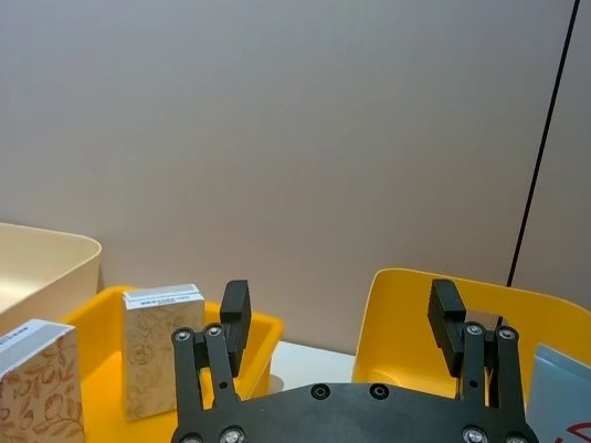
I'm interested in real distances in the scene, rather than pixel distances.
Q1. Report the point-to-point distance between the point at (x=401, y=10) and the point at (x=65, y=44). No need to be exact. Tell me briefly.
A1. roughly 36 centimeters

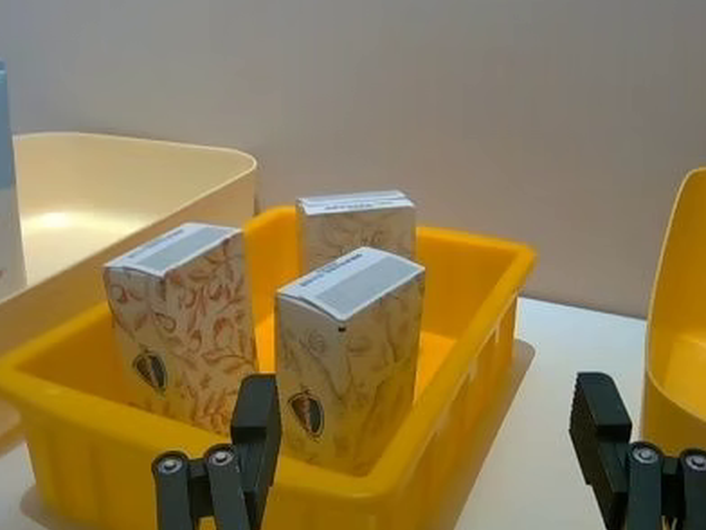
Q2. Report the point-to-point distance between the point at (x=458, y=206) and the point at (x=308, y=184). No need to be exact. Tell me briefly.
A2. roughly 13 centimeters

